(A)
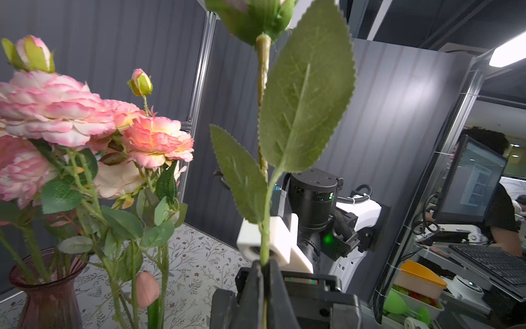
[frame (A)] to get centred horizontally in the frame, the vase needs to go right.
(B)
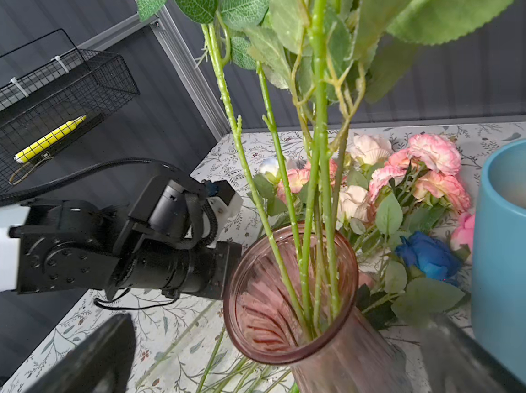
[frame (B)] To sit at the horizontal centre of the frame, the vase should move left.
